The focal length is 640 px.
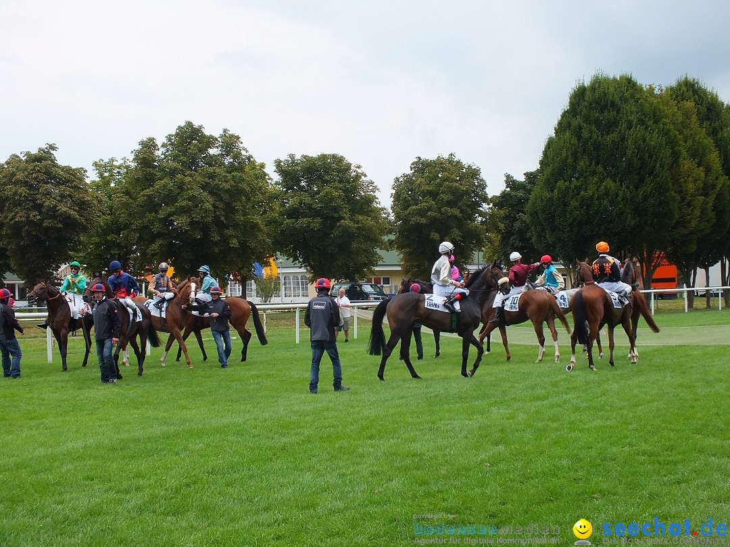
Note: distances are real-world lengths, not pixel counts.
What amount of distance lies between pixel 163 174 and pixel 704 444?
2937 centimetres

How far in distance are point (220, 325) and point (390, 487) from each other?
34.2 ft

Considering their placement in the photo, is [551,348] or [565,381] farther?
[551,348]

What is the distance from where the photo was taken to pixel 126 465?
6.14 metres

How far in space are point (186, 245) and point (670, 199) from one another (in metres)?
22.9

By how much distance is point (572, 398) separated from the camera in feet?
28.3

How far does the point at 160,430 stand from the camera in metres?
7.58

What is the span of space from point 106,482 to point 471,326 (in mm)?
7836

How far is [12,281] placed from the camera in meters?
60.9

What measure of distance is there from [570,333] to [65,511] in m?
13.4

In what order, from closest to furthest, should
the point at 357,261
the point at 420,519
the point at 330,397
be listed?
the point at 420,519
the point at 330,397
the point at 357,261

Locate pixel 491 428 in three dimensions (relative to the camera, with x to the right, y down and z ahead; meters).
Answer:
(1.41, 1.73, 7.13)

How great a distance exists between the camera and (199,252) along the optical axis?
31344 mm

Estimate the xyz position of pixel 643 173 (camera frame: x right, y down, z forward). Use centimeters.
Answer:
(1288, -461, 2945)

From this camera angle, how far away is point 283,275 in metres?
61.3

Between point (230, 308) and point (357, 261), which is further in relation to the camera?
point (357, 261)

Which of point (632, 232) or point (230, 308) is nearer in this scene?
point (230, 308)

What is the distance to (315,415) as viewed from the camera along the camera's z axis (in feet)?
26.9

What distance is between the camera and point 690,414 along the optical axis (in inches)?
287

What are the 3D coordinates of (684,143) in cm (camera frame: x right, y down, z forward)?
(1585, -646, 3164)

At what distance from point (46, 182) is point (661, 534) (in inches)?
1282

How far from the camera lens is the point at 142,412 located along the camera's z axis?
896 cm

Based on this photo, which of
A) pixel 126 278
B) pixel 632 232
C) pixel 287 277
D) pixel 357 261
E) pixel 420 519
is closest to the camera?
pixel 420 519
